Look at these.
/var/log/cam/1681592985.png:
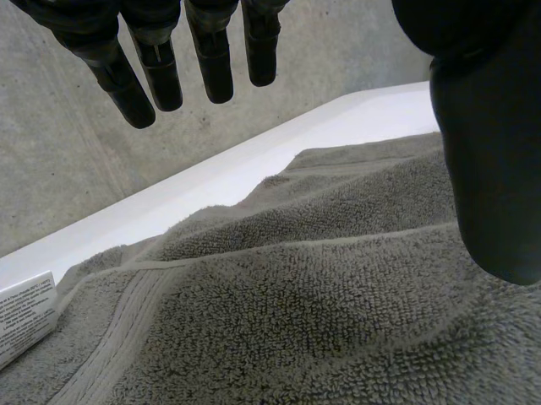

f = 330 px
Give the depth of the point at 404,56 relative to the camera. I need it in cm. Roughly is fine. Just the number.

108

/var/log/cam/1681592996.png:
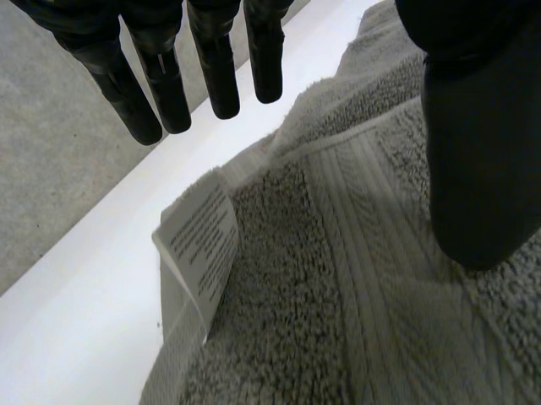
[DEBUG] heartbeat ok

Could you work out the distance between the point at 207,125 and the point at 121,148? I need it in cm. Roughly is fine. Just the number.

15

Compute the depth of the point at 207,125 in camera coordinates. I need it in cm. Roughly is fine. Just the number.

46

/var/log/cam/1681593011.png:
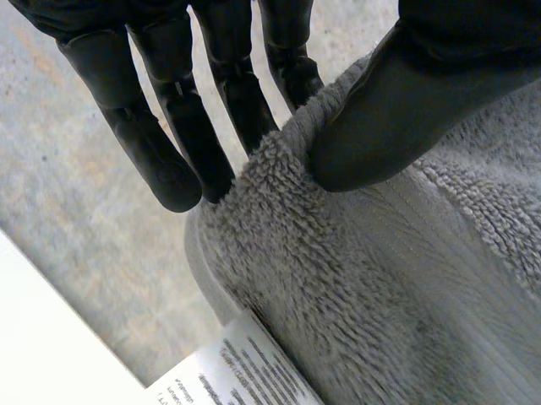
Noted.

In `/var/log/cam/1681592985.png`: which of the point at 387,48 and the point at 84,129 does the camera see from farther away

point at 387,48

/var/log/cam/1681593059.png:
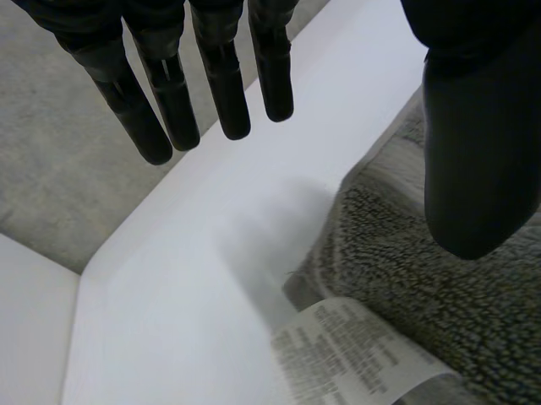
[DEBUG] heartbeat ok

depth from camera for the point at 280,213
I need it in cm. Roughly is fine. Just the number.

28

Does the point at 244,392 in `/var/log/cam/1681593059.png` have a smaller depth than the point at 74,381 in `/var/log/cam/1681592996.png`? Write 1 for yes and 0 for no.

1

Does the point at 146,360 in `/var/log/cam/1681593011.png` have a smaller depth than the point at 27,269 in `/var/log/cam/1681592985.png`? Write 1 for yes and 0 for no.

0

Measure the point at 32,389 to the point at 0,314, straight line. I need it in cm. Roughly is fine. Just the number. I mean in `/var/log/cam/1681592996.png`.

20

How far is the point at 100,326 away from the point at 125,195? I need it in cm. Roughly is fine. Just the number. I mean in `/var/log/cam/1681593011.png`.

24

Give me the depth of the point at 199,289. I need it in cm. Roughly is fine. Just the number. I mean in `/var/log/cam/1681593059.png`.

28

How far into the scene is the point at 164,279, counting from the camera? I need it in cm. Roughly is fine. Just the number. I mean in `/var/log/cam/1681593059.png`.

34

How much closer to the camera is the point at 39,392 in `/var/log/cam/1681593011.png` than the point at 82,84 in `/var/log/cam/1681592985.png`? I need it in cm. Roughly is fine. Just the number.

10

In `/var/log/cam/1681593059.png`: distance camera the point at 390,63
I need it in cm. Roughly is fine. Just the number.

32

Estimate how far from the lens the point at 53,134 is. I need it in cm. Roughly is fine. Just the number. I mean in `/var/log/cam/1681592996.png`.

45

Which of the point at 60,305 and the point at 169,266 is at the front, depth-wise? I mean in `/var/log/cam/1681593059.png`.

point at 169,266

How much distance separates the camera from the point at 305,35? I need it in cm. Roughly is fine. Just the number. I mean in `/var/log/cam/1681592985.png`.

82

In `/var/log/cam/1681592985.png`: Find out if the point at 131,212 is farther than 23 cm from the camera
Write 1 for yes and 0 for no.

1

